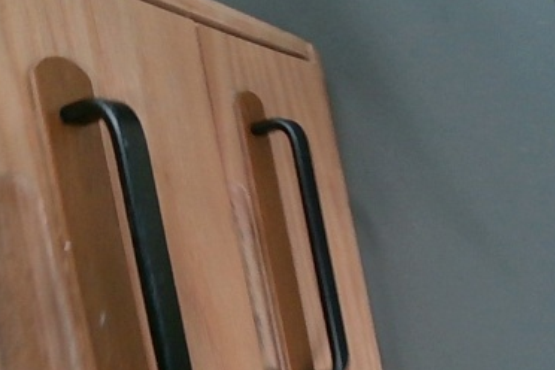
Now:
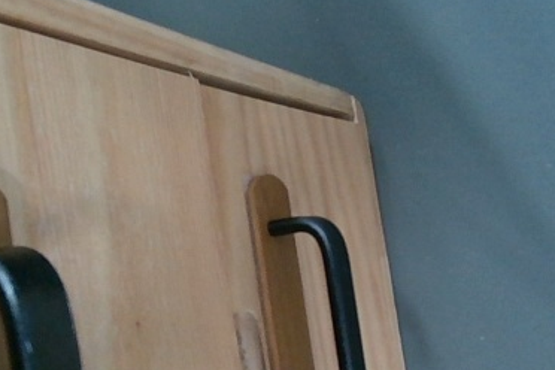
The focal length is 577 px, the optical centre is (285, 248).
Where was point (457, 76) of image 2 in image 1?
[388, 24]
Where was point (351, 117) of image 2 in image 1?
[308, 58]
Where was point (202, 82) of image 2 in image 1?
[198, 22]
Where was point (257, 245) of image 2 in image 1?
[243, 140]
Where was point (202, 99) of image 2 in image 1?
[197, 34]
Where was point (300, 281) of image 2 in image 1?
[273, 169]
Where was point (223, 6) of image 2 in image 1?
out of view
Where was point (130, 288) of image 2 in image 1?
[161, 152]
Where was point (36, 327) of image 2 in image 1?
[126, 137]
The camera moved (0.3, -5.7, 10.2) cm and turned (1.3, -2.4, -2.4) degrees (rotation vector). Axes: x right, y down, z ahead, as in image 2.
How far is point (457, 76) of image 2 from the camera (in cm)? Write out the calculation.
Same point in image 1: (388, 24)
Lens distortion: small
With the camera's turn undone = (388, 24) rotated by (-1.3, 2.4, 2.4) degrees = (421, 42)
Shift in x = 421 − 457 = -36 px
Pixels from centre = 421 − 285 = 136 px
Depth = (focal length × move right − pixels from centre × move ahead) / shift = (577 × 0.3 − 136 × 10.2) / (-36) = (173.1 − 1387.2) / (-36) = -1214.1 / (-36) = 33.7 cm
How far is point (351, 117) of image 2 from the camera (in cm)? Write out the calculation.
Same point in image 1: (308, 58)
Lens distortion: small
With the camera's turn undone = (308, 58) rotated by (-1.3, 2.4, 2.4) degrees = (340, 74)
Shift in y = 74 − 117 = -43 px
Pixels from centre = 74 − 248 = -174 px
Depth = (focal length × move down − pixels from centre × move ahead) / shift = (577 × (-5.7) − (-174) × 10.2) / (-43) = (-3288.9 − (-1774.8)) / (-43) = -1514.1 / (-43) = 35.2 cm
